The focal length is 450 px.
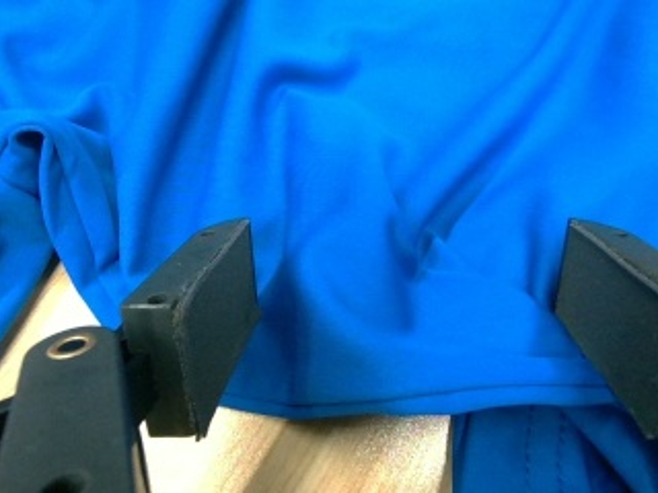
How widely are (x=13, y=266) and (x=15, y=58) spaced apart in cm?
8.4

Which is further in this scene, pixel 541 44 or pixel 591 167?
pixel 541 44

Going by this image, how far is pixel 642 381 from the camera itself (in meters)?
0.069

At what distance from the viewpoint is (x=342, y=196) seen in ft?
0.388

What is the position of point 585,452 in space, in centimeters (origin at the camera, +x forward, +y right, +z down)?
(8.3, 5.0, 4.1)

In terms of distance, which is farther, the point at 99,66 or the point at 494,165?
the point at 99,66

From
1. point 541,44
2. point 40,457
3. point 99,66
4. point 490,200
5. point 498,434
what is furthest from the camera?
point 99,66

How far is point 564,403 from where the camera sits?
82 millimetres

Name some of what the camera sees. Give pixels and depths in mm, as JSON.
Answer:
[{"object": "shirt", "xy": [397, 155], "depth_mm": 122}]

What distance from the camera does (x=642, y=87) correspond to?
0.110m

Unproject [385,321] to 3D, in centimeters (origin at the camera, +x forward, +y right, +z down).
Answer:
(10.2, 1.3, 1.7)

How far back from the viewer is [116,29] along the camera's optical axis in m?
0.163

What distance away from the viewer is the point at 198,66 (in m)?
0.152

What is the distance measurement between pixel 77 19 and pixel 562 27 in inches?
6.60

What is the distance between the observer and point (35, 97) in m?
0.159

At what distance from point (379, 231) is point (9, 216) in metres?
0.103

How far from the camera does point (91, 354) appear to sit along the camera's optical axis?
6.5 cm

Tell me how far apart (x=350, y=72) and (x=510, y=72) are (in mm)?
51
